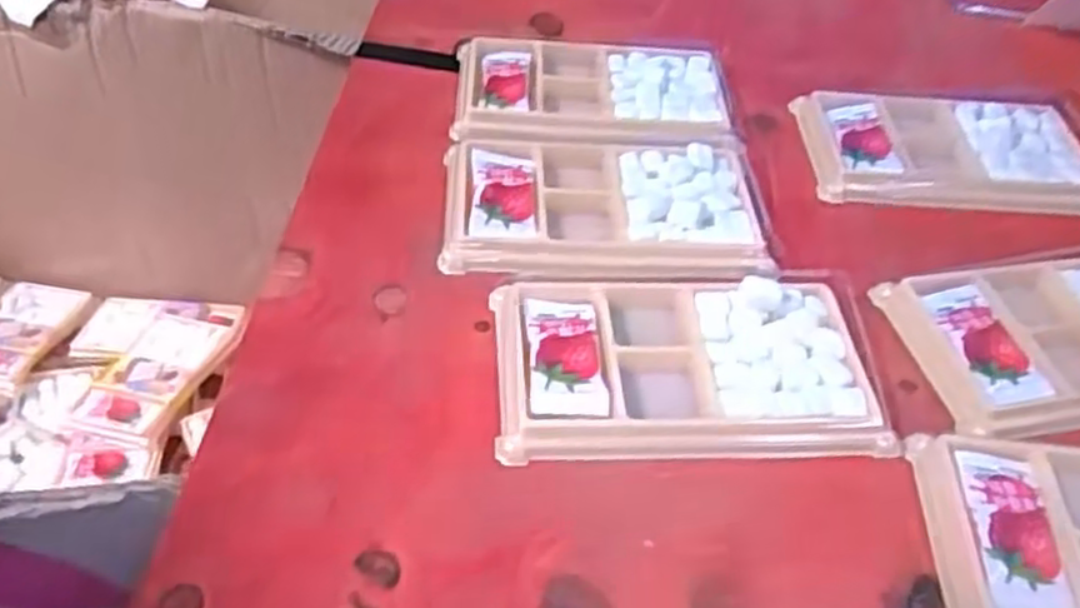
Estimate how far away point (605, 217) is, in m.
0.39
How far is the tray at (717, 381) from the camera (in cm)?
33.2
